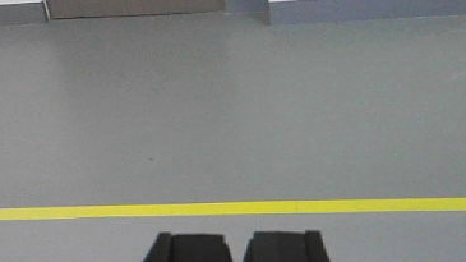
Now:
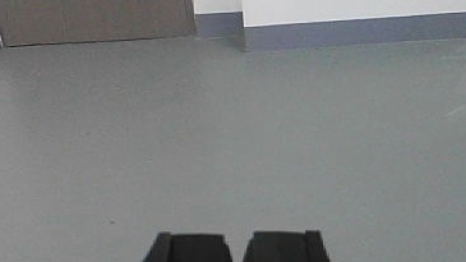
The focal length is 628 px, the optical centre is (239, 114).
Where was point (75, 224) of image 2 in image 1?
[118, 160]
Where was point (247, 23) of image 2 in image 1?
out of view
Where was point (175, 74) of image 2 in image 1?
[205, 44]
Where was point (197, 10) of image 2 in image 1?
out of view
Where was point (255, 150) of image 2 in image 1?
[276, 105]
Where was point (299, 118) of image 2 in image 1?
[316, 80]
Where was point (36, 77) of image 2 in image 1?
[80, 45]
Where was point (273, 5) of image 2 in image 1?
out of view
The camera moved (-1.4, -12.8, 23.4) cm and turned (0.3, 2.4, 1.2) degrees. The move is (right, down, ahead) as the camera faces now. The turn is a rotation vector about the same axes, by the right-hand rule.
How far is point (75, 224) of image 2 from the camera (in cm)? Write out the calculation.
In image 1: (118, 160)
Lens distortion: small
Without the rotation = (118, 160) rotated by (-0.3, -2.4, -1.2) degrees = (91, 167)
Parallax in y = 167 - 224 = -57 px
Pixels from centre = 167 - 114 = 53 px
Depth = (focal length * move down - pixels from centre * move ahead) / parallax = (628 * (-12.8) - 53 * 23.4) / (-57) = (-8038.4 - 1240.2) / (-57) = -9278.6 / (-57) = 162.8 cm
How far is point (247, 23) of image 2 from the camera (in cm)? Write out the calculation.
In image 1: out of view, so can't triangulate
Estimated depth: about 250.9 cm
